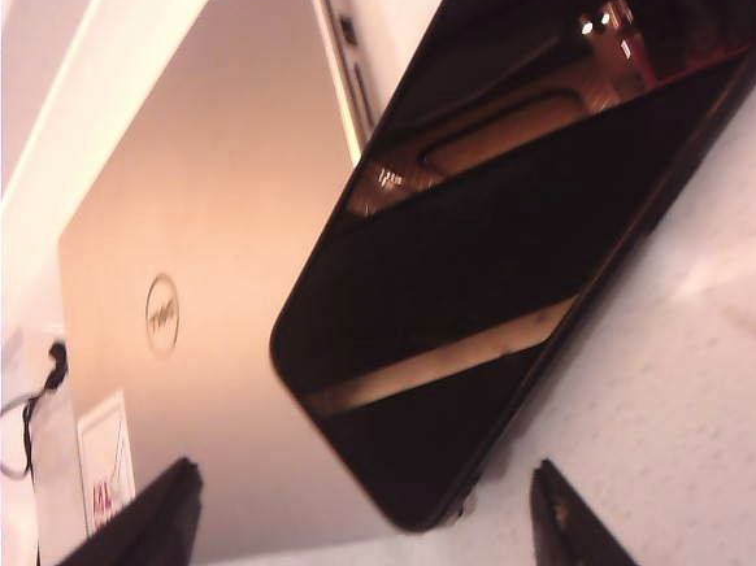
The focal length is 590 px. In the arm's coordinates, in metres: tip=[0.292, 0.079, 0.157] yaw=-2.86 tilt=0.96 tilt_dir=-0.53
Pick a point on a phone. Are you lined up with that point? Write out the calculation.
Phone: pixel (573, 82)
Where the gripper would land, going straight down: (604, 423)
Error right in the image ≈ 0.003 m
Error up in the image ≈ 0.082 m
Image right, in the arm's axes = (cos(yaw), sin(yaw)) = (cos(-2.86), sin(-2.86)) = (-0.961, -0.278)
Image up, in the arm's axes = (-sin(yaw), cos(yaw)) = (0.278, -0.961)
Move = error right · image right + error up · image up = 0.003 · (-0.961, -0.278) + 0.082 · (0.278, -0.961) = (0.020, -0.080) m
Goal = tip + move = (0.292, 0.079) + (0.020, -0.080) = (0.312, -0.001) m
Distance to move = √(0.020² + (-0.080)²) = 0.082 m
Lined up (within 0.02 m)? 0.082 ≥ 0.02, so no
